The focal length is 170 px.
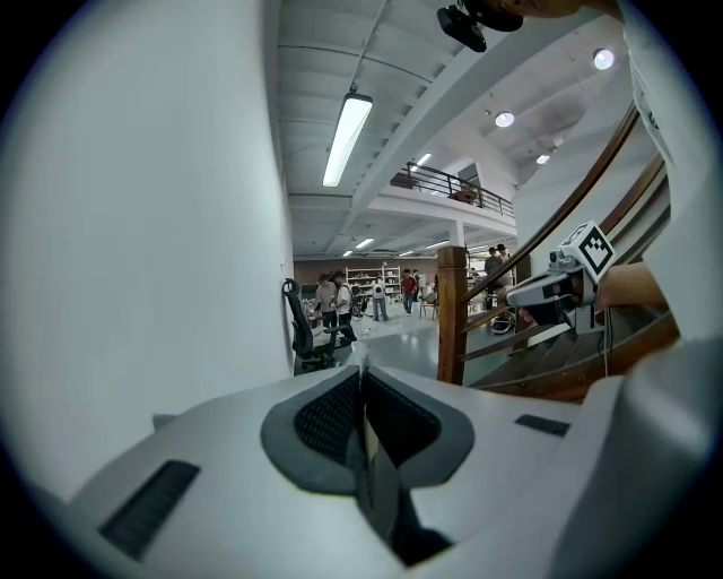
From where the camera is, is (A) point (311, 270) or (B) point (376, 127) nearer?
(B) point (376, 127)

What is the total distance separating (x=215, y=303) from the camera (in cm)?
38.2

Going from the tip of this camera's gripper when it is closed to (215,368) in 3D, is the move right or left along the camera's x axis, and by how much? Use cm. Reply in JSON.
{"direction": "left", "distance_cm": 37.6}

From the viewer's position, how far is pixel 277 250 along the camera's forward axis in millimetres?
1498

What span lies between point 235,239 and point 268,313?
0.60m

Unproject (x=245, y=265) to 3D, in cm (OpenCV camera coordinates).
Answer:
(-48.6, -8.4, 64.4)

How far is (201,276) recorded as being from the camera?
12.59 inches

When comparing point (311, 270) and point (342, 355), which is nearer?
point (342, 355)

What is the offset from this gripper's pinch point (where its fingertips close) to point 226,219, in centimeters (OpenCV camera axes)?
(-44.1, -26.5, 34.0)

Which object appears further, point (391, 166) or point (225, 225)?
point (391, 166)

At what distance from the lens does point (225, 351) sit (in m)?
0.41

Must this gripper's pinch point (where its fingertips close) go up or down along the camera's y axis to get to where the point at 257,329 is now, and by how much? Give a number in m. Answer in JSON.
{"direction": "down", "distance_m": 0.164}

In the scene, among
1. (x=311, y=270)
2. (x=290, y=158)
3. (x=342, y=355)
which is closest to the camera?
(x=290, y=158)

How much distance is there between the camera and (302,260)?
5.41m

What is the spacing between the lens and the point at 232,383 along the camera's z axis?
401 mm

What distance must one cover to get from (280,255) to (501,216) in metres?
5.75

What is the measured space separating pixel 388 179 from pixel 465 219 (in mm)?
2734

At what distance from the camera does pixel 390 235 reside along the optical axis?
184.39 inches

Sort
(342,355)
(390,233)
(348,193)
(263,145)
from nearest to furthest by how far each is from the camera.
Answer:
(263,145) → (342,355) → (348,193) → (390,233)

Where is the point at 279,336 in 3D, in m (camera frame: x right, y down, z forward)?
(-0.657, 0.422, 1.288)

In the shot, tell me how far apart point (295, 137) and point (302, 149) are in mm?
205

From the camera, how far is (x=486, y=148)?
3746 millimetres

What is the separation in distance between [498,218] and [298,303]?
5.59 meters

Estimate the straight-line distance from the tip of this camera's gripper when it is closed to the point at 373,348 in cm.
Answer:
262.8

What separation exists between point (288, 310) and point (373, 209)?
2.23 m

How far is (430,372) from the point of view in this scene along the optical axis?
175.5 cm

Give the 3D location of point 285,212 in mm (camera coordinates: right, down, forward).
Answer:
(-1015, -996, 2110)
